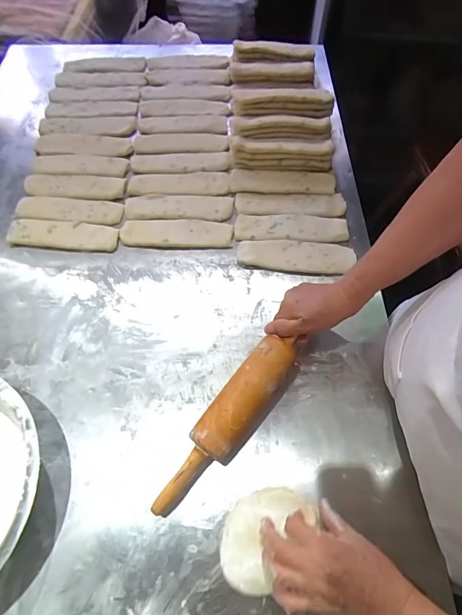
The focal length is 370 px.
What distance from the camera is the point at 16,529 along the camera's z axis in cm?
38.9

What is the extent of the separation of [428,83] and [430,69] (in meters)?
0.045

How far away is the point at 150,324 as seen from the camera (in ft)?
1.957

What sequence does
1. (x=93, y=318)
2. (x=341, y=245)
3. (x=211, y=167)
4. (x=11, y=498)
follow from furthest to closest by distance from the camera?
(x=211, y=167)
(x=341, y=245)
(x=93, y=318)
(x=11, y=498)

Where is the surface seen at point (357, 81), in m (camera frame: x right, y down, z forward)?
(0.395, -0.708, 1.167)

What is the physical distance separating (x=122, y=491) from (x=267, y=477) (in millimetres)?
190

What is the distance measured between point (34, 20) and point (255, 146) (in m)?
0.826

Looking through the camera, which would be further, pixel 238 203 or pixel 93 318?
pixel 238 203

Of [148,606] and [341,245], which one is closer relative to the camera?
[148,606]

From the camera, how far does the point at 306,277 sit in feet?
2.080

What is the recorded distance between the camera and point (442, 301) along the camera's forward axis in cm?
38.2

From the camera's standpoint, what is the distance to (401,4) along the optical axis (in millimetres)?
1043

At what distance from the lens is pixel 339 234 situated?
0.670 meters

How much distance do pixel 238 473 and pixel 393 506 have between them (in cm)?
21.9

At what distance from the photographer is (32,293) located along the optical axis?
62.3cm

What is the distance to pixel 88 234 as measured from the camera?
669 millimetres

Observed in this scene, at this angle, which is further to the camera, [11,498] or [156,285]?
[156,285]

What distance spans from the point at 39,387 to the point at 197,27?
1275 mm

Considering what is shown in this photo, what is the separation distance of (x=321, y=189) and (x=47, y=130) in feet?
1.928

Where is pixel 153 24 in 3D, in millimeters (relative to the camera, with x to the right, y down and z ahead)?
(-229, -838, 1106)

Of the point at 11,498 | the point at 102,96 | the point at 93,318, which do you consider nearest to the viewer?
the point at 11,498

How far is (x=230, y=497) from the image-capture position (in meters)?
0.480

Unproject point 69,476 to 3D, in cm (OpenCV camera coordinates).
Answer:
(-21.2, 22.2, 49.0)
